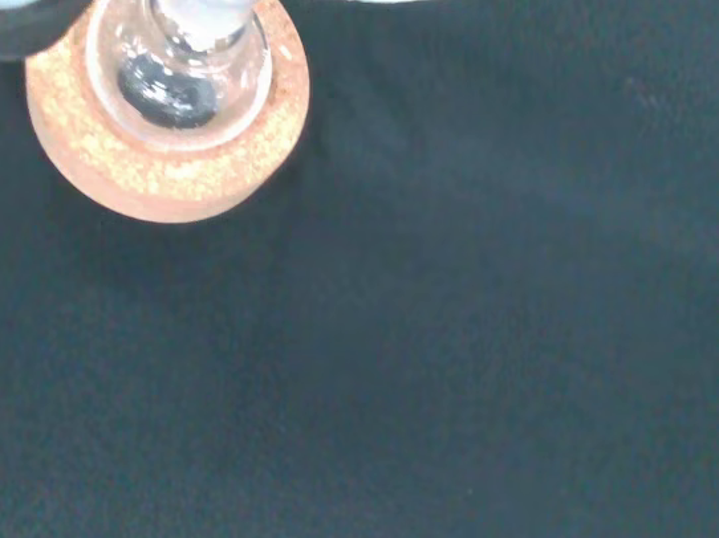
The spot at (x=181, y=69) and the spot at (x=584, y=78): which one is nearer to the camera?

the spot at (x=181, y=69)

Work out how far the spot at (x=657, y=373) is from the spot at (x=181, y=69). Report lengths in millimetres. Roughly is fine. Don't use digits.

two hundred twelve millimetres

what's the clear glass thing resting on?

it's sitting on a round, cork-looking base.

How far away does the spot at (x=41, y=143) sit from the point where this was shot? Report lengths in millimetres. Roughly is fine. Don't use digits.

two hundred forty-one millimetres

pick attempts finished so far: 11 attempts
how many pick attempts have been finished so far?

11 attempts have been finished so far.

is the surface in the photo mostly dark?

yes, most of the view is a dark surface.

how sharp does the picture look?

a bit soft and grainy

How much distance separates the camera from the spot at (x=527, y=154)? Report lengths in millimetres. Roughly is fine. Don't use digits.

three hundred seven millimetres

